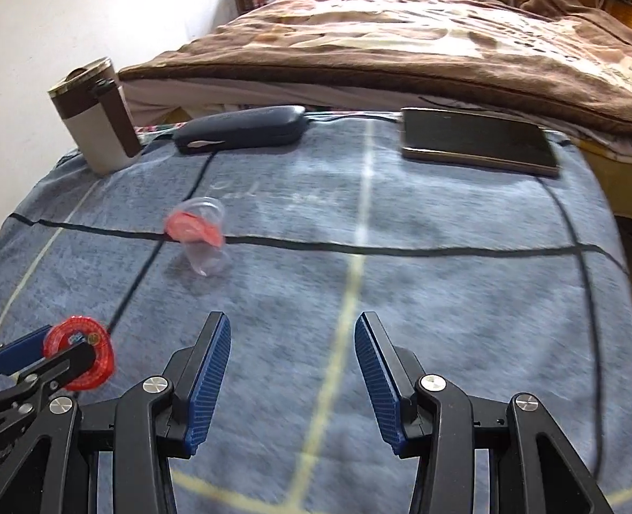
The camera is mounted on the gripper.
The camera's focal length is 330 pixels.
How far into the scene is point (322, 262), counting from the camera? Reply in plain English.
Around 21.0 cm.
Estimate depth: point (479, 23). Reply in plain English.
Somewhere near 88.2 cm.
How far back from the lens is point (476, 140)? Reply in plain English.
Maybe 26.4 cm.
